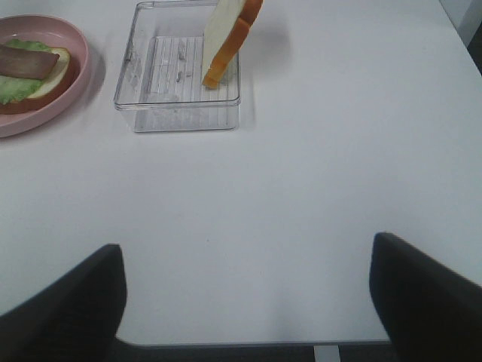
Q1. Quick one: in the hand's frame, is the bread at (57,82) up or down from the tool line, and how far, in centimeters? Just the number. Positive means up.
A1. 0.6

Q2. By how much, and which way, is the bread at (57,82) off to the side of the gripper, in centimeters? Just the number. Count left as positive.
A2. 20.8

Q3. Need depth of the bread at (57,82) from the camera. Measure in centimeters. Just the number.
A3. 44.7

